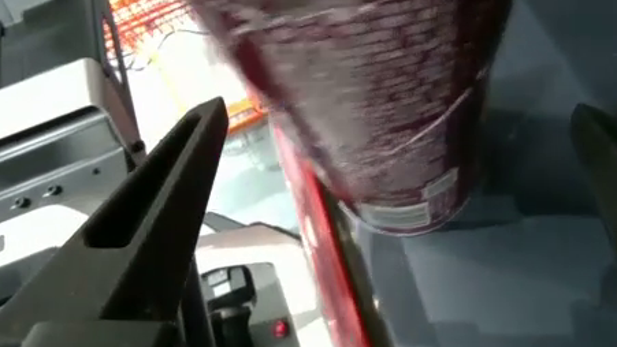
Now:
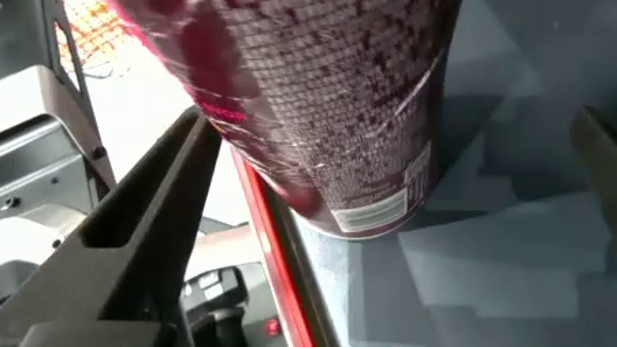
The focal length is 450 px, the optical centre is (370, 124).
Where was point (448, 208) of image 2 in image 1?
[471, 216]
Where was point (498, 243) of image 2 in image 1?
[518, 253]
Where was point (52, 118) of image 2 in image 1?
[98, 110]
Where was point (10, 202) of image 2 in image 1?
[52, 190]
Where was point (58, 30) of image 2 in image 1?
[104, 24]
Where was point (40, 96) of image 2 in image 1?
[86, 88]
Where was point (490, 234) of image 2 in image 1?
[510, 243]
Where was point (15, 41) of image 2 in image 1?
[65, 33]
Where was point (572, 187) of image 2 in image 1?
[591, 204]
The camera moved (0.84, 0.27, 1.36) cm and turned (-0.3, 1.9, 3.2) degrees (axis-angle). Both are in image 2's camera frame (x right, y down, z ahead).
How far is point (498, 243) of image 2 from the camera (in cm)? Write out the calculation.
Match in image 1: (518, 253)
Lens distortion: small
Without the rotation = (518, 253) rotated by (0.3, -1.9, -3.2) degrees = (508, 241)
Shift in x = 508 − 498 = 10 px
Pixels from centre = 508 − 370 = 138 px
Depth = (focal length × move right − pixels from centre × move ahead) ÷ shift = (450 × 0.84 − 138 × 1.36) ÷ 10 = (378 − 187.68) ÷ 10 = 190.32 ÷ 10 = 19.0 cm
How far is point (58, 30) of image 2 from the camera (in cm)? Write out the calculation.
Match in image 1: (104, 24)
Lens distortion: small
Without the rotation = (104, 24) rotated by (0.3, -1.9, -3.2) degrees = (78, 35)
Shift in x = 78 − 58 = 20 px
Pixels from centre = 78 − 370 = -292 px
Depth = (focal length × move right − pixels from centre × move ahead) ÷ shift = (450 × 0.84 − (-292) × 1.36) ÷ 20 = (378 − (-397.12)) ÷ 20 = 775.12 ÷ 20 = 38.8 cm
